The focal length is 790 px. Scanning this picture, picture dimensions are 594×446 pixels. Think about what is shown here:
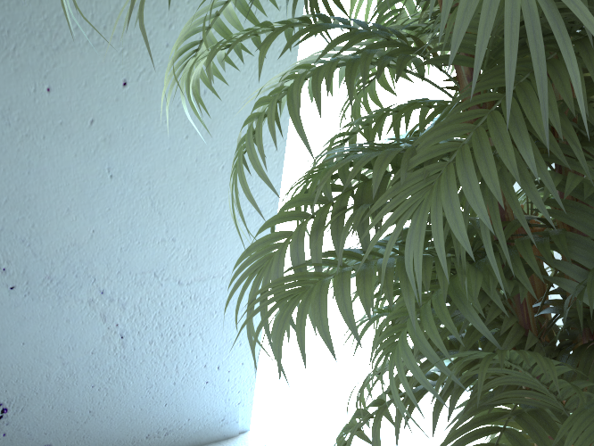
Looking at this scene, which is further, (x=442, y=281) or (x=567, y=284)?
(x=567, y=284)

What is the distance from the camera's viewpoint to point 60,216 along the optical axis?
1.86 m

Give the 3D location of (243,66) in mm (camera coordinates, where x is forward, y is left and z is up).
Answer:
(1776, 120, 355)

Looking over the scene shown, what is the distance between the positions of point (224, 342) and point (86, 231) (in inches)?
27.3

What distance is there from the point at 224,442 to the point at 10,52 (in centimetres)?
170

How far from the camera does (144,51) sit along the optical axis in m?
1.65

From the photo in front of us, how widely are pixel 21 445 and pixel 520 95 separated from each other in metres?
2.11

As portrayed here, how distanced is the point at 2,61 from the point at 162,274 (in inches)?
31.1

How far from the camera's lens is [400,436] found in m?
2.66

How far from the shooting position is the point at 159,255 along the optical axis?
2079 mm

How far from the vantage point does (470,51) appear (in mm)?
843

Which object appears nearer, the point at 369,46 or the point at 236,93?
the point at 369,46

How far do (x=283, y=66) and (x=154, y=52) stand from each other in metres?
0.31

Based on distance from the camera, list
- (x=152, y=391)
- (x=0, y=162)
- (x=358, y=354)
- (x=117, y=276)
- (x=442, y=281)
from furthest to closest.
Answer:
(x=358, y=354), (x=152, y=391), (x=117, y=276), (x=0, y=162), (x=442, y=281)

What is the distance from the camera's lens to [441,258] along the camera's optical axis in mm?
700

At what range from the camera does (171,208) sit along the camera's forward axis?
1985mm

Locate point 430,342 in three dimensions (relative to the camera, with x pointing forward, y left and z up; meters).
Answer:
(1.04, -0.17, -0.15)

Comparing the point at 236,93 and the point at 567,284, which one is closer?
the point at 567,284

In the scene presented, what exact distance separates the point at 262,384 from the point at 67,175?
1.62 meters

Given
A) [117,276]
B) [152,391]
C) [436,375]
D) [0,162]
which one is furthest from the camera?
[152,391]

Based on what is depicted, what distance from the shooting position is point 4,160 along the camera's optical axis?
66.7 inches

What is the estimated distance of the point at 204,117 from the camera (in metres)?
1.83

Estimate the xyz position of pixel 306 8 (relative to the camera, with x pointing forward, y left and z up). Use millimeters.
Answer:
(1039, -12, 284)
